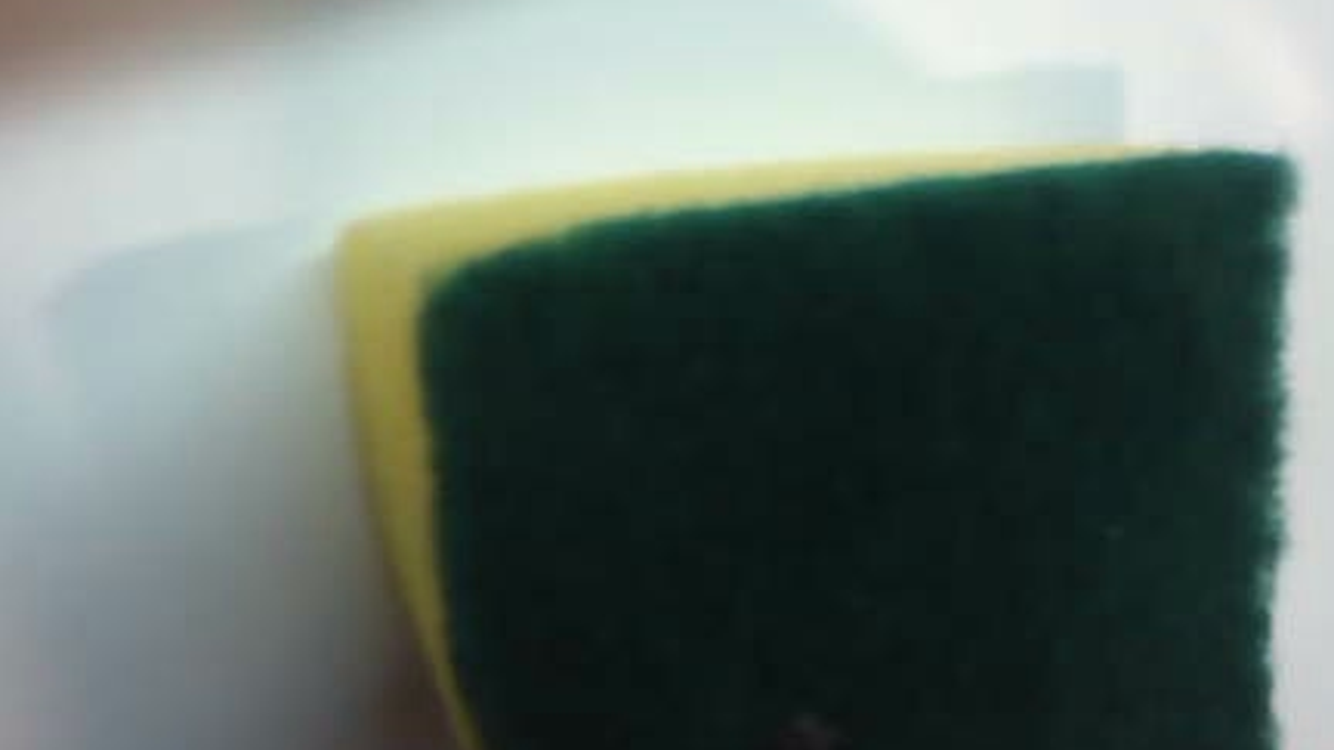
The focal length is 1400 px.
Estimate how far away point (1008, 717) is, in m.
0.106
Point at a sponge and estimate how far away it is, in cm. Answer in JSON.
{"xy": [872, 449], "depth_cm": 9.8}
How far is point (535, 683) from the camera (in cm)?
8.4
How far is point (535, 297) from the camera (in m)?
0.083
